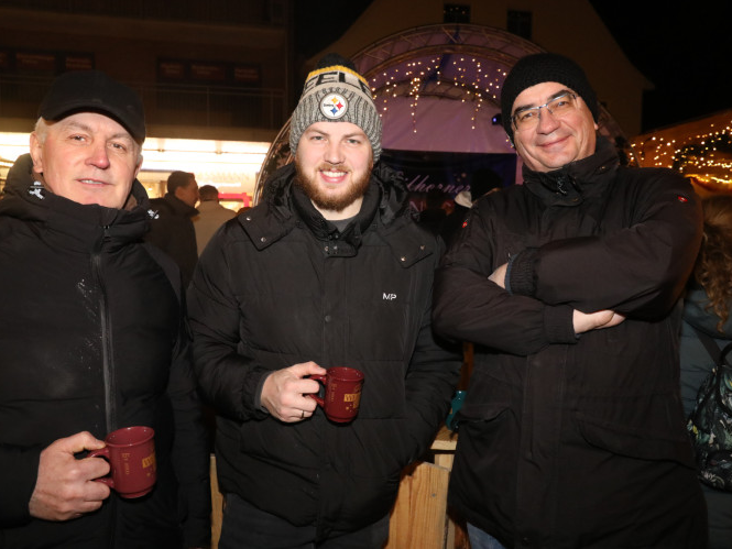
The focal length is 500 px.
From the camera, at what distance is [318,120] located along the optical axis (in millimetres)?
2388

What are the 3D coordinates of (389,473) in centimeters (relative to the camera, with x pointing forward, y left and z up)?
(205, -9, -82)

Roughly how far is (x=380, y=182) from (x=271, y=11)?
15948mm

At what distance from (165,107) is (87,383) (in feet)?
55.1

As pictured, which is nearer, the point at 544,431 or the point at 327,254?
the point at 544,431

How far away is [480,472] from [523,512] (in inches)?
7.5

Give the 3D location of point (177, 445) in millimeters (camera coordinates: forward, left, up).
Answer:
(1988, 754, -682)

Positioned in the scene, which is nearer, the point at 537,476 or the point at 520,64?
the point at 537,476

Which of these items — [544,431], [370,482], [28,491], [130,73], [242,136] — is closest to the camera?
[28,491]

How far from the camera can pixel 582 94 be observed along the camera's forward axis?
2.08 m

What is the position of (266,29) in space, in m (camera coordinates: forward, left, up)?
(15.89, 3.17, 7.85)

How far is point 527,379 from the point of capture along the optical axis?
1739 mm

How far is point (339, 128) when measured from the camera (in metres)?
2.35

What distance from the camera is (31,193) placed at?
1.65 m

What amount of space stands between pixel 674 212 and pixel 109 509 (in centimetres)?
211

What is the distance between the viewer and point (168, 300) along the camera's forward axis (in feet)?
6.35

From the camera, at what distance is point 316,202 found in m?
2.22

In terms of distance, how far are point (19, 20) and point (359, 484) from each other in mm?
18958

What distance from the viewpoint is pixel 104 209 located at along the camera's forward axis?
5.60 feet

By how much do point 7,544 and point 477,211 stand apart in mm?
1990

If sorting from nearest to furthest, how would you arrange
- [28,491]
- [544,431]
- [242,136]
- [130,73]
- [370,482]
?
[28,491] → [544,431] → [370,482] → [242,136] → [130,73]

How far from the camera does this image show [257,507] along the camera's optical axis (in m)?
2.07
